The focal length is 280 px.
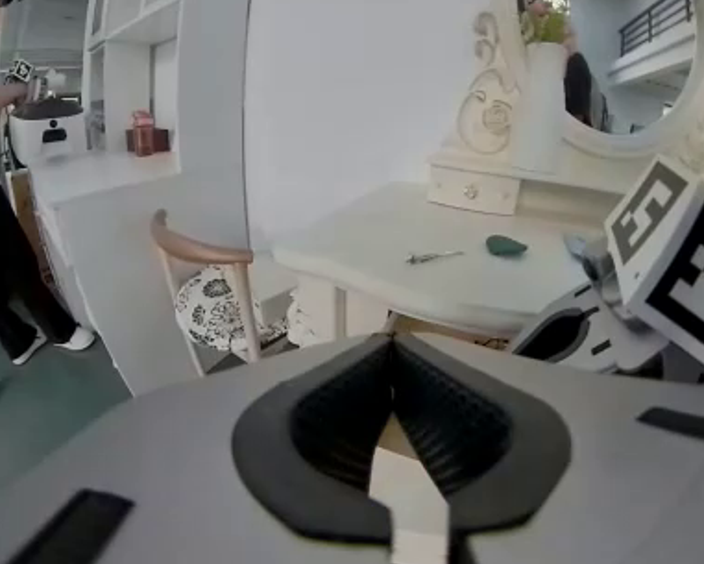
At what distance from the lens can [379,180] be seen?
26.92 inches

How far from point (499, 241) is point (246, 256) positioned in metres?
0.431

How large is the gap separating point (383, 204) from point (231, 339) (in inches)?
18.50

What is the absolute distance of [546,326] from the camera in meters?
0.176

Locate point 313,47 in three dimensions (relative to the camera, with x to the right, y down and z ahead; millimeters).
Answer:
(-129, -625, 587)

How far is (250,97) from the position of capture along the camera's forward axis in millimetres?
764

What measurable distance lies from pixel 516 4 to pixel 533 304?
57.9 cm

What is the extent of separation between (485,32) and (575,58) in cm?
20.6

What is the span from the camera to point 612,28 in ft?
0.852

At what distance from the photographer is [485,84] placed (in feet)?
1.425

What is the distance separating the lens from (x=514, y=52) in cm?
36.2

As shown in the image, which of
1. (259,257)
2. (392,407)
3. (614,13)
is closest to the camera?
(392,407)

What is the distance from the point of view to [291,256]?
1.104ft

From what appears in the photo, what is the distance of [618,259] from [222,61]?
1.004m

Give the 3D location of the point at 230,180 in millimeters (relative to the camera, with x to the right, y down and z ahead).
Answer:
(-425, -326, 881)

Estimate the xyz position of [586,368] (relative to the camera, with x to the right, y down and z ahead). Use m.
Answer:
(0.122, 0.055, 0.123)

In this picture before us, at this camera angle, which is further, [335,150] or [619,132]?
[335,150]

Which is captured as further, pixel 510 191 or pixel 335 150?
pixel 335 150

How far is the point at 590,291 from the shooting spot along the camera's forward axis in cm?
15.5

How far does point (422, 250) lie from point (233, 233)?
83.7 centimetres

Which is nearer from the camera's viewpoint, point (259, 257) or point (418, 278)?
point (418, 278)

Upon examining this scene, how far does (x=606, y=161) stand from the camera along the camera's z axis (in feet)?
1.291

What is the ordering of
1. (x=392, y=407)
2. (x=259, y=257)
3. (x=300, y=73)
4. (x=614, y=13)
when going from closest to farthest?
(x=392, y=407), (x=614, y=13), (x=300, y=73), (x=259, y=257)
